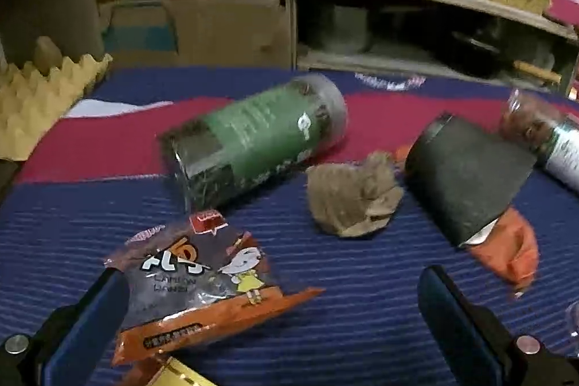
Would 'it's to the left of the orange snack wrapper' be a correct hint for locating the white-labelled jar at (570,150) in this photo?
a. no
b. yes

a

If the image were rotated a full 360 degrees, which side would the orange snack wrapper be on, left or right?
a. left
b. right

a

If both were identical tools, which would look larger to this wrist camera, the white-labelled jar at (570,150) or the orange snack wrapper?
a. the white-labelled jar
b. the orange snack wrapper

b

